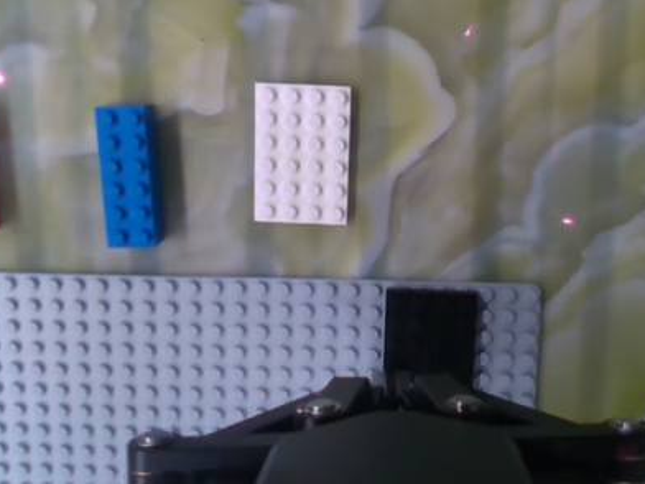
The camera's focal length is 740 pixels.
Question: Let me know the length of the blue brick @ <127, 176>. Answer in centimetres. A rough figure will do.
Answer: around 5 cm

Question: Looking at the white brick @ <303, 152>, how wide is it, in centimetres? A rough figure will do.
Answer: around 3 cm

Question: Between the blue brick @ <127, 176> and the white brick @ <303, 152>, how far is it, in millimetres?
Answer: around 58 mm

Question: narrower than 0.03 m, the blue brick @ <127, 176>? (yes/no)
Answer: yes

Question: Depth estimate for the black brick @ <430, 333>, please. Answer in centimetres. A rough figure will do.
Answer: around 26 cm

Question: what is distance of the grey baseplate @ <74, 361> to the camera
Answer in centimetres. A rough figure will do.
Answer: around 27 cm

